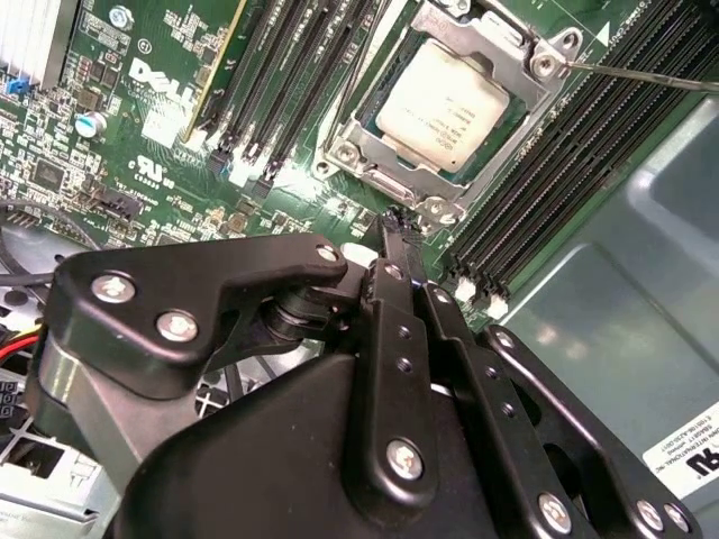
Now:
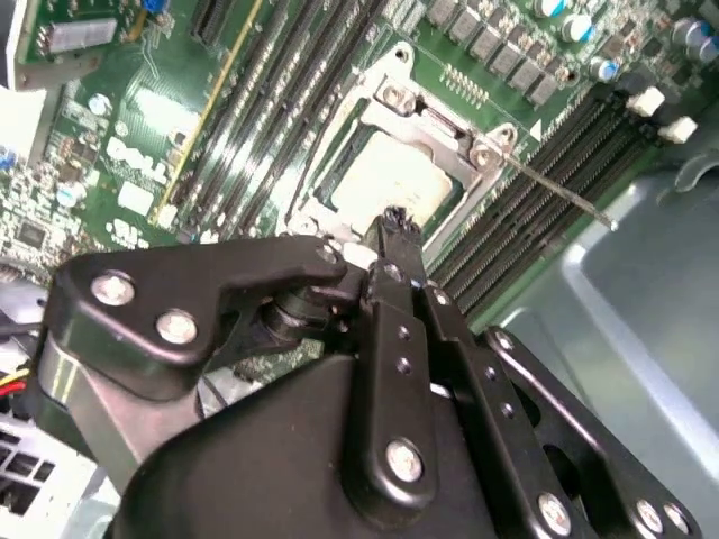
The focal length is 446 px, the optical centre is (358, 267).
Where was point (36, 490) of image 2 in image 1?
[60, 452]
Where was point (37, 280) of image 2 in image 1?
[55, 228]
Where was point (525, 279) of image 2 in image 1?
[584, 213]
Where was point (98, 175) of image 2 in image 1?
[119, 102]
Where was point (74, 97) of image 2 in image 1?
[92, 8]
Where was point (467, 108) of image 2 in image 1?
[527, 8]
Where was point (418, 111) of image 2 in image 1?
[476, 14]
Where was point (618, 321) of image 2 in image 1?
[707, 239]
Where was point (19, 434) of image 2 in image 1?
hidden
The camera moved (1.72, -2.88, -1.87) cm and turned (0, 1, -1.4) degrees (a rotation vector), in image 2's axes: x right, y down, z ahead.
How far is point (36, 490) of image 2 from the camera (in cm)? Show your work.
Match in image 1: (60, 452)
Lens distortion: small
Corrected for the turn = (60, 452) rotated by (0, -1, 1.4) degrees = (44, 447)
Disparity in y = 447 - 490 = -43 px
Pixels from centre = 447 - 267 = 180 px
Depth = (focal length · move down - pixels from centre · move ahead) / disparity = (446 · (-2.88) - 180 · (-1.87)) / (-43) = (-1284.48 - (-336.6)) / (-43) = -947.88 / (-43) = 22.0 cm
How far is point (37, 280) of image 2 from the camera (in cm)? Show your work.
Match in image 1: (55, 228)
Lens distortion: small
Corrected for the turn = (55, 228) rotated by (0, -1, 1.4) degrees = (45, 220)
Disparity in y = 220 - 280 = -60 px
Pixels from centre = 220 - 267 = -47 px
Depth = (focal length · move down - pixels from centre · move ahead) / disparity = (446 · (-2.88) - (-47) · (-1.87)) / (-60) = (-1284.48 - 87.89) / (-60) = -1372.37 / (-60) = 22.9 cm
